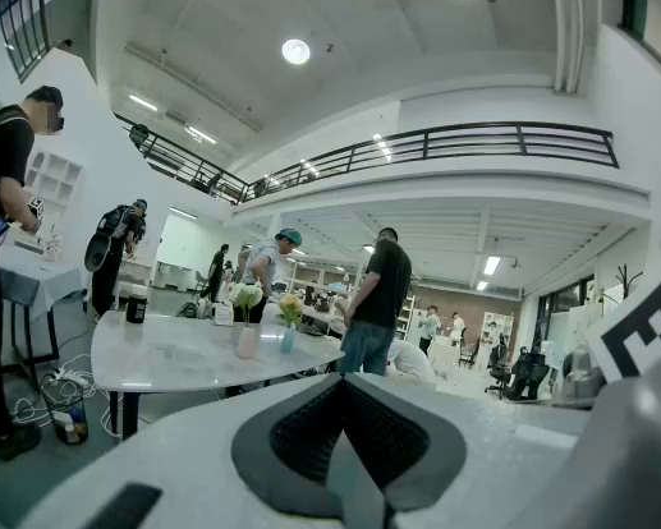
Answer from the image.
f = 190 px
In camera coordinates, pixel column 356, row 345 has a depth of 1.30 m.
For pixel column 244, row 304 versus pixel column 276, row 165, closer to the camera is pixel column 244, row 304.
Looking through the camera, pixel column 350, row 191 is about 2.72 m away.
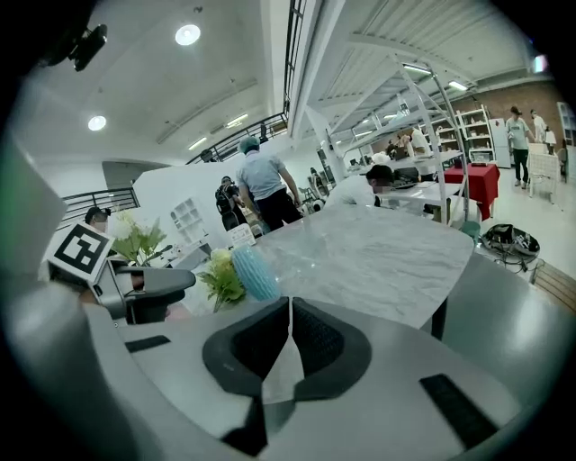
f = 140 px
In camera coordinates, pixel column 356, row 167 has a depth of 2.17 m.
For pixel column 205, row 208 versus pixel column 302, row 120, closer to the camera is pixel column 302, row 120.
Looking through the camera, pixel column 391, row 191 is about 1.56 m away.
